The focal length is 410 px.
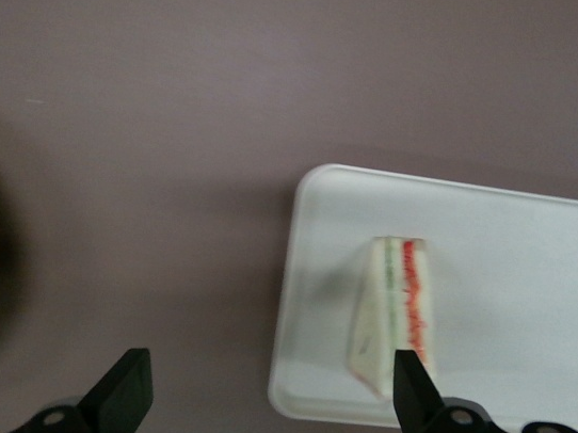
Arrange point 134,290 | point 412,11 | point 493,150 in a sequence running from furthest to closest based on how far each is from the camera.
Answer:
point 134,290 → point 493,150 → point 412,11

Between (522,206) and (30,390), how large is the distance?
1.714 ft

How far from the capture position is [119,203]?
1.271ft

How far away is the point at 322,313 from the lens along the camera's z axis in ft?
1.341

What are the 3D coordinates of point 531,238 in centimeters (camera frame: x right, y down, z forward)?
(24.0, 2.2, 39.7)

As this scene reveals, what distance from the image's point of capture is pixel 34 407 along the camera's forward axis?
429 mm

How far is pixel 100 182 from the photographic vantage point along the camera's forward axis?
1.259ft

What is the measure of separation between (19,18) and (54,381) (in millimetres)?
338

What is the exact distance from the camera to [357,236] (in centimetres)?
39.3

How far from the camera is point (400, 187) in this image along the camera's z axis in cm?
38.4

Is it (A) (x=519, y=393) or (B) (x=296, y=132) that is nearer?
(B) (x=296, y=132)

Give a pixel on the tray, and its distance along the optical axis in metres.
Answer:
[539, 281], 0.406 metres

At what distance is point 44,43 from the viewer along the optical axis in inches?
14.17

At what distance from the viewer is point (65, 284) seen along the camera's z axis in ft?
1.319

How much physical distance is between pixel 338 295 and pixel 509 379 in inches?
8.31

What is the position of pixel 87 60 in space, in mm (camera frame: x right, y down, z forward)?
(-172, -134, 362)

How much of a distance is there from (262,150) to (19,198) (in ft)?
0.739

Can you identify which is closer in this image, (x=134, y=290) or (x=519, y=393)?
(x=134, y=290)
